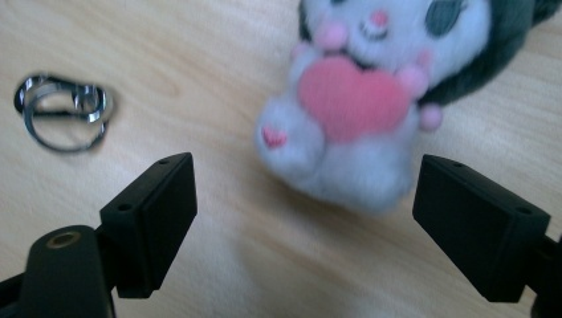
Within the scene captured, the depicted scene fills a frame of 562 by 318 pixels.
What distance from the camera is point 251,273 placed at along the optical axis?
129 millimetres

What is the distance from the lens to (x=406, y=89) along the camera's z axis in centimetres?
8.3

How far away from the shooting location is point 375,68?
0.086 metres

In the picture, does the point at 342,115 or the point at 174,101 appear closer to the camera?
the point at 342,115

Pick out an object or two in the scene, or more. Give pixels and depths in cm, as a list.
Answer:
- clasp [62,110]: 13.0 cm

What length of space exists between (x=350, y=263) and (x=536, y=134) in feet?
0.318

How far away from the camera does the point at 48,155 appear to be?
139 millimetres

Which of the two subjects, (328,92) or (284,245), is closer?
(328,92)

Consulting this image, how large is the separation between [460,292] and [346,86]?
10.6cm

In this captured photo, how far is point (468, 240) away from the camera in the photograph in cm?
7.4

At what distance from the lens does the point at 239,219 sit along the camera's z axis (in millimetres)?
130

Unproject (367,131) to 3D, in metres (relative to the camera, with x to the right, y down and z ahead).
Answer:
(0.023, -0.007, 0.077)

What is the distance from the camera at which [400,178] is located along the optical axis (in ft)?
0.253

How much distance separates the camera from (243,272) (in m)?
0.129

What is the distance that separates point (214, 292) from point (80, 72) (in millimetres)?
123

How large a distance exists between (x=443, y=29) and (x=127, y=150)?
5.29 inches

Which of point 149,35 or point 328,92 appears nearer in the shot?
point 328,92

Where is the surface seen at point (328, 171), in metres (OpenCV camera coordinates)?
(0.014, 0.004, 0.083)
